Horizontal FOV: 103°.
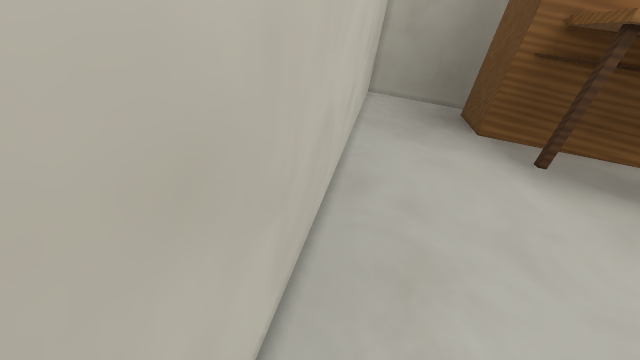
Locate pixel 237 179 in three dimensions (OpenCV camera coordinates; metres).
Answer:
(-0.074, 0.000, 0.233)

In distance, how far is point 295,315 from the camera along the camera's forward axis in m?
0.562

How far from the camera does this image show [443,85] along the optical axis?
2.502 metres

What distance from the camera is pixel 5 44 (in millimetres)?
72

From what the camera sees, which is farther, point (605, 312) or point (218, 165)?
point (605, 312)

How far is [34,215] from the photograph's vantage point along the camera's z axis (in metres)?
0.088

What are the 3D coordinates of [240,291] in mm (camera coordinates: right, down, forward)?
(-96, 135, 311)

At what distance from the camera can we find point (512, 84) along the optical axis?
1.678m

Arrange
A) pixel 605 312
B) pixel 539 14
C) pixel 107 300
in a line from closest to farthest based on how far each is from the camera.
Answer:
1. pixel 107 300
2. pixel 605 312
3. pixel 539 14

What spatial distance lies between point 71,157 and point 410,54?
279.4 centimetres

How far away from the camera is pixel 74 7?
86 mm

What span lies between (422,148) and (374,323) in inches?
46.10

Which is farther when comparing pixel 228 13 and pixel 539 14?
pixel 539 14

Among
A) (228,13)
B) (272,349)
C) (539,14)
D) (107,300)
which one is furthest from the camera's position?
(539,14)

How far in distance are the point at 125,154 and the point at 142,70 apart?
1.51 inches

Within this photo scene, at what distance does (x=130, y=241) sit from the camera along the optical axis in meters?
0.131

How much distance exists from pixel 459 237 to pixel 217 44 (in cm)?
92.2

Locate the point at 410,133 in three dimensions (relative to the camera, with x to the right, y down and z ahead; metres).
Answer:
(0.603, -0.310, 1.716)

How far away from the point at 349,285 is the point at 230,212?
0.498 m

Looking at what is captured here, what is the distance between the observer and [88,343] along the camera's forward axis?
0.398 feet

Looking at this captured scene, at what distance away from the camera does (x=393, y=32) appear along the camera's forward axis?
239.0 cm

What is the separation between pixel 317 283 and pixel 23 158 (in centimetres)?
62.2

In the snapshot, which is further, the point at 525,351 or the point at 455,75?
the point at 455,75
